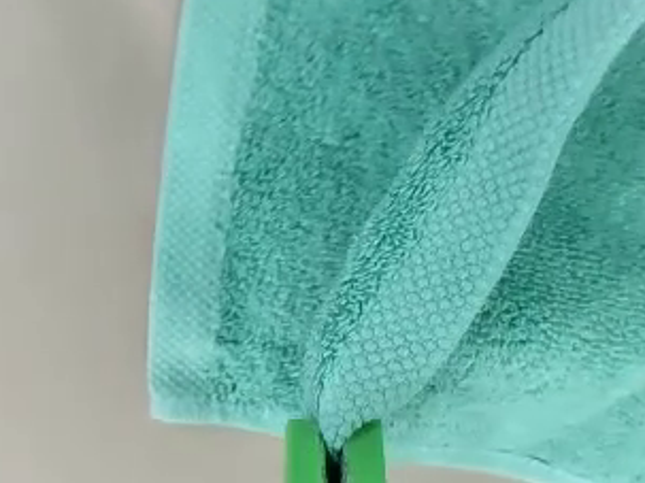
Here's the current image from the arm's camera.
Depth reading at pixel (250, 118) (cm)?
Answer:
About 20.2 centimeters from the camera.
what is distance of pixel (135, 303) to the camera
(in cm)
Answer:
Its depth is about 21.7 centimeters.
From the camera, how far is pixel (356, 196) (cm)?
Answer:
Roughly 20.7 centimeters from the viewpoint.
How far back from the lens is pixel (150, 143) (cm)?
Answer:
It's roughly 20.5 centimeters from the lens.
